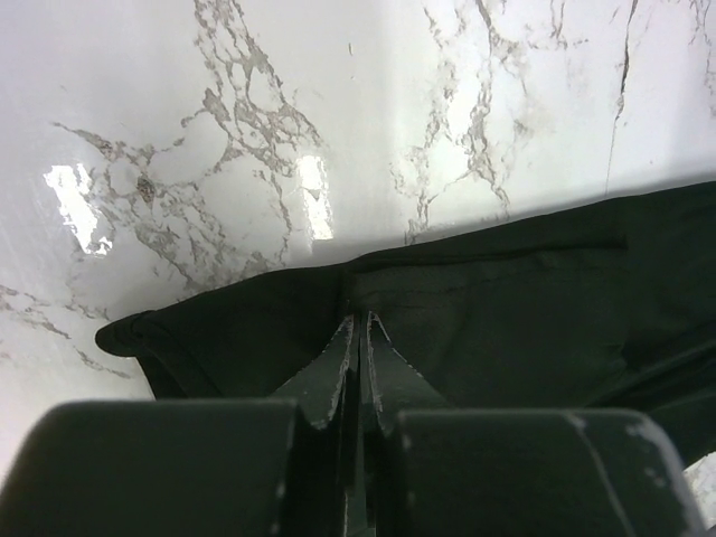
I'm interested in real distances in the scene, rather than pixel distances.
The straight-line distance between the spot at pixel (533, 273) and the spot at pixel (220, 148) is 0.133 metres.
Between the spot at pixel (96, 177) and the spot at pixel (685, 224), the nearer to the camera turns out to be the spot at pixel (96, 177).
Relative to the camera, the spot at pixel (220, 148) sits at a depth of 0.125 metres.
Along the optical axis, the spot at pixel (623, 328) is offset behind the spot at pixel (48, 398) by 0.087 metres.
The image puts the spot at pixel (533, 273) at a depth of 0.186 metres.
The depth of the spot at pixel (648, 114) is 0.189 metres.
